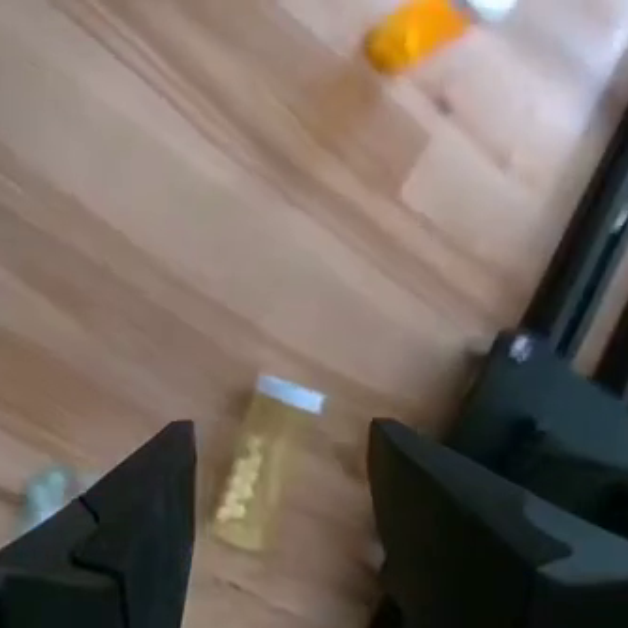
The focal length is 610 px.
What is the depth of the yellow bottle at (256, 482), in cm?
25.4
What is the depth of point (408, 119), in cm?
27.4
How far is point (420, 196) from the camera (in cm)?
27.6
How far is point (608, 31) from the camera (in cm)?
30.9
